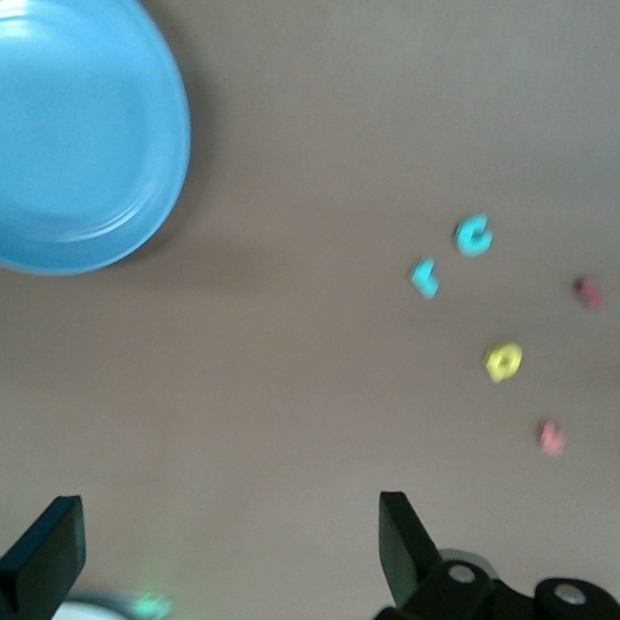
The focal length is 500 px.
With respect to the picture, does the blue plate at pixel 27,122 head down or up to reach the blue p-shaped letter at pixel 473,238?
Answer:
down
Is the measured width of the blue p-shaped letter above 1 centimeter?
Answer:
yes
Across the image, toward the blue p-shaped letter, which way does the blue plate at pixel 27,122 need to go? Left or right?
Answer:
right
